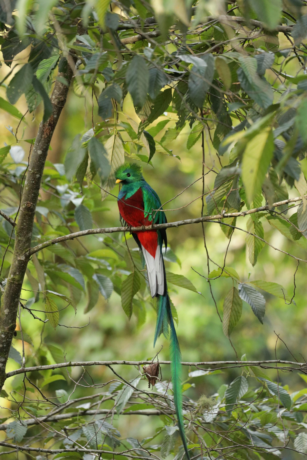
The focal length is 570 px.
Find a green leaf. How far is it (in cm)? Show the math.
Pixel: (256, 162)
Edge pixels: (249, 202), (266, 128)
Size in pixels = √((266 − 249)² + (202 − 128)²) = 76 px
Physical size ≈ 12.9 cm
Distance = focal length × physical size / size in pixels = 570 × 12.9 / 76 = 96.8 cm
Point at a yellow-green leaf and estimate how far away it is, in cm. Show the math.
Pixel: (231, 311)
Edge pixels: (227, 336), (235, 287)
Size in pixels = √((235 − 227)² + (336 − 287)²) = 50 px
Physical size ≈ 13.6 cm
Distance = focal length × physical size / size in pixels = 570 × 13.6 / 50 = 155.0 cm
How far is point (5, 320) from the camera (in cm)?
151.6
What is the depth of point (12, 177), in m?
2.130
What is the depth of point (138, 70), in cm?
112.4
